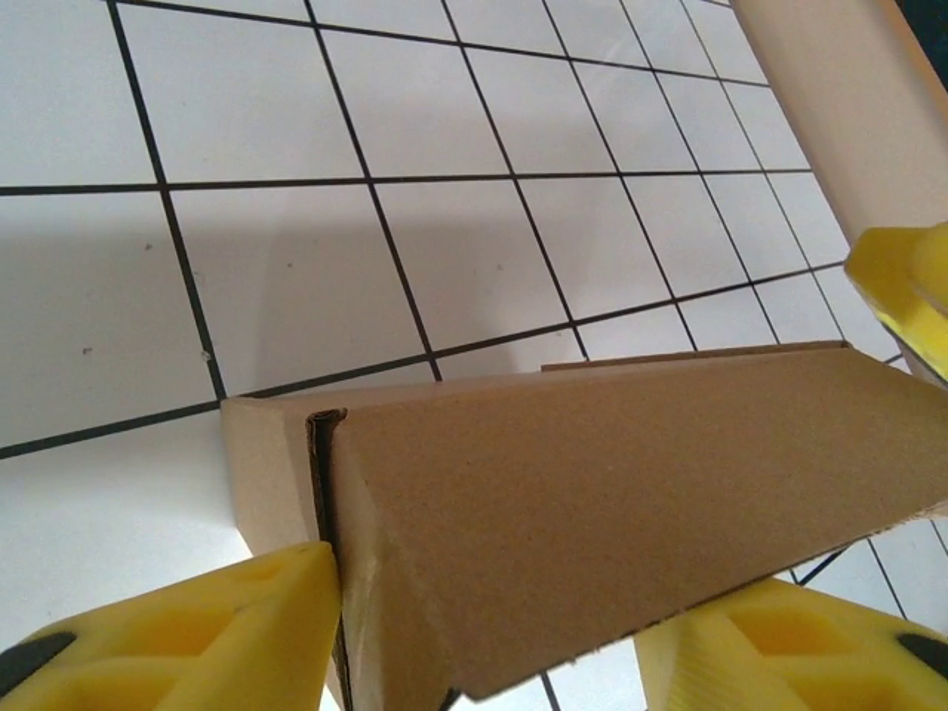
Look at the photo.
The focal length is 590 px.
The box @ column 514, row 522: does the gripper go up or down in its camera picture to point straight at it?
The gripper, to aim squarely at the box @ column 514, row 522, must move in the image up.
